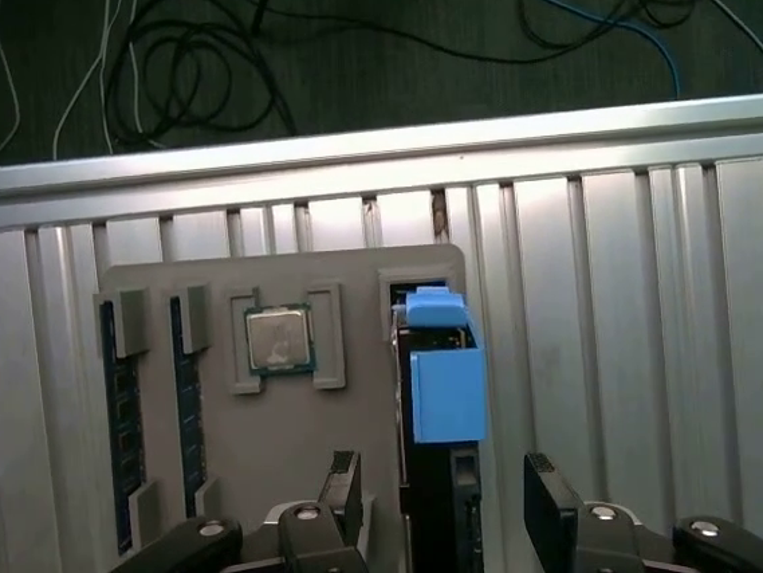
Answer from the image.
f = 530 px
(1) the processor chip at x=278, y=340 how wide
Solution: 3.6 cm.
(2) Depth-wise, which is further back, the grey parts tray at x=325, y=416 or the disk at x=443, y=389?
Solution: The grey parts tray.
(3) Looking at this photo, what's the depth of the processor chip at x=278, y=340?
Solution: 29.0 cm.
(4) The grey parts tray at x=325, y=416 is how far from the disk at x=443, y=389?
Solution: 17.1 cm.
